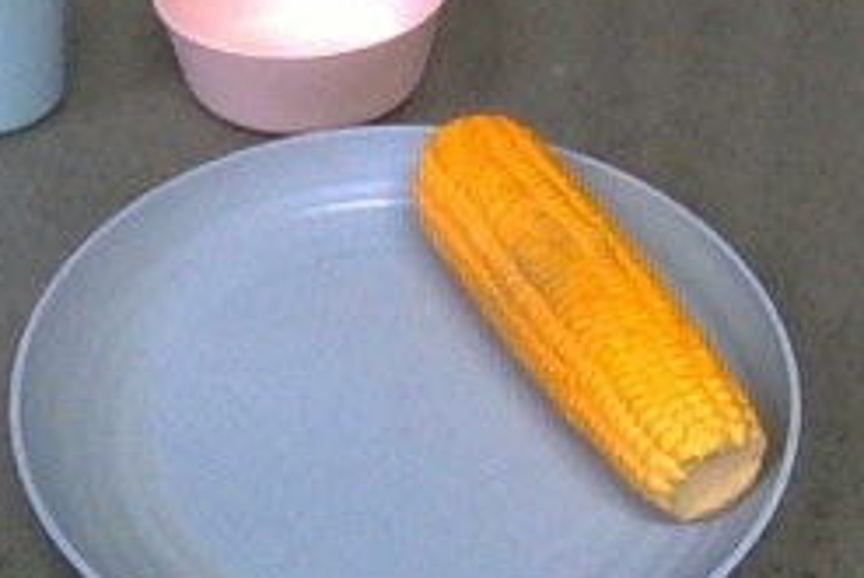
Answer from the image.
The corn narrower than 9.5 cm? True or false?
true

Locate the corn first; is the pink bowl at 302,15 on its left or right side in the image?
left

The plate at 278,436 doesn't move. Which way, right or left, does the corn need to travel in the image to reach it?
left

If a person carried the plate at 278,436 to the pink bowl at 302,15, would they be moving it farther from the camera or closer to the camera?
farther

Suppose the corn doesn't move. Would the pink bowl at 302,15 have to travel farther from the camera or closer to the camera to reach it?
closer

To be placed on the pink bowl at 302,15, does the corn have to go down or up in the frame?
up

